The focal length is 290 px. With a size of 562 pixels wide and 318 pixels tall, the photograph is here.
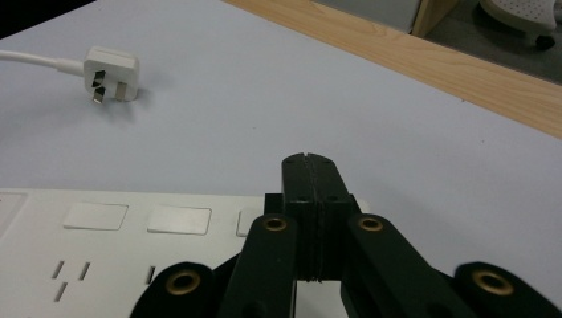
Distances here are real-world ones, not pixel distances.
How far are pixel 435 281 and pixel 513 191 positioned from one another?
161mm

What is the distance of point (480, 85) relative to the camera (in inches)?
10.10

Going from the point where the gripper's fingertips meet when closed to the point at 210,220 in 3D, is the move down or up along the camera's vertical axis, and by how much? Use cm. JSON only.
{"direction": "down", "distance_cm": 2.4}

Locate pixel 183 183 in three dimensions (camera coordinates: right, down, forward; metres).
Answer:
(-0.062, 0.016, 0.184)

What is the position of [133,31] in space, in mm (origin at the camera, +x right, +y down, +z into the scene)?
(-156, -136, 304)

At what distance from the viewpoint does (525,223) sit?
0.158 metres

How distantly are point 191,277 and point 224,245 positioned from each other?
0.254 feet

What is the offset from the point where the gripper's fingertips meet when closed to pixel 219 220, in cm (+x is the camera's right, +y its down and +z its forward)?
(-3.9, 2.4, 2.8)

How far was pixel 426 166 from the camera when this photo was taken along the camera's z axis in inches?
7.23

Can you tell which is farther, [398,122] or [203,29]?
[203,29]

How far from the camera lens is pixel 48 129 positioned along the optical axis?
0.222 m

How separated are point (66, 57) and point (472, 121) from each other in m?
0.363

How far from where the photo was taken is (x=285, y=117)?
21.6 cm

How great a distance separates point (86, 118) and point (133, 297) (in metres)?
0.166

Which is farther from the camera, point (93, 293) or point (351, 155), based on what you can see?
point (351, 155)

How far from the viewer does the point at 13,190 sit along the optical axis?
15.7cm

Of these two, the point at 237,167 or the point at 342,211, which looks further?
the point at 237,167

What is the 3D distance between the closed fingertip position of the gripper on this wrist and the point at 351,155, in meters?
0.088

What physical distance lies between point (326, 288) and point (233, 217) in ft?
0.192

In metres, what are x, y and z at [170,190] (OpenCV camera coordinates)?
(-0.070, 0.020, 0.182)

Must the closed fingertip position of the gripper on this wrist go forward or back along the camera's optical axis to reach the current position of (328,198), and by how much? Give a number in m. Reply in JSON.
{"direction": "back", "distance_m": 0.035}

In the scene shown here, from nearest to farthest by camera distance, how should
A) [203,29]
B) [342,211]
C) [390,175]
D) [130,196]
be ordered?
[342,211]
[130,196]
[390,175]
[203,29]

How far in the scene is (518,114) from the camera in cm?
23.3

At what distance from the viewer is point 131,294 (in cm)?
12.2

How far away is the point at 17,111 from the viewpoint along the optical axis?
235mm

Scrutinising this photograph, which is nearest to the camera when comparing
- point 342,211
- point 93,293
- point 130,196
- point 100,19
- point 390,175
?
point 342,211

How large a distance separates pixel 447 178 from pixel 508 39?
5.102ft
